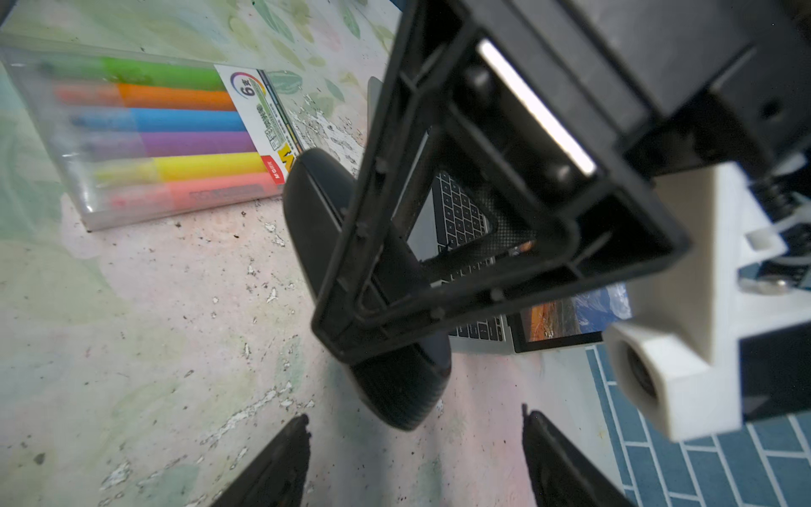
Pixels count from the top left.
### How far should you strafe to line up with the silver-grey laptop at (566,320)? [centimetres] Round it.
Around 18 centimeters to the right.

### find the forward offset of the silver-grey laptop at (566,320) from the fingertips along the approach axis
[centimetres] Round it.
Still 20 centimeters.

